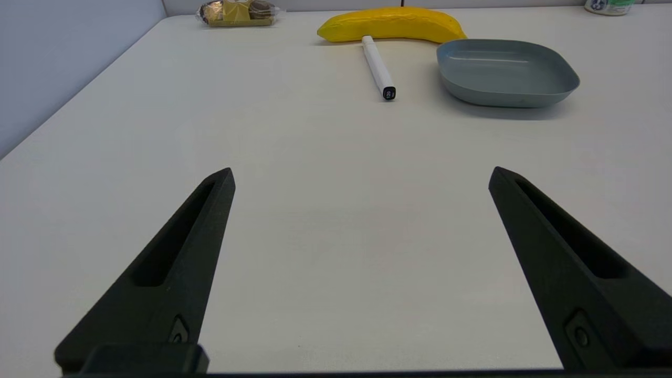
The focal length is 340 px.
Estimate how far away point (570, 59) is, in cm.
42.2
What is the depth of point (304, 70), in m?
0.415
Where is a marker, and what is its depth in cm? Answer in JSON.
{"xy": [381, 75], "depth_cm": 37.1}
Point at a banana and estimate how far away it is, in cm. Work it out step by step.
Location: (397, 21)
Endpoints: (323, 24), (459, 25)
Span in the image = √((459 − 323)² + (25 − 24)²) = 136 px
True span ≈ 18.0 cm
Depth = focal length × true span / span in the image = 340 × 18.0 / 136 = 45.0 cm
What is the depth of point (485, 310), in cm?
18.5
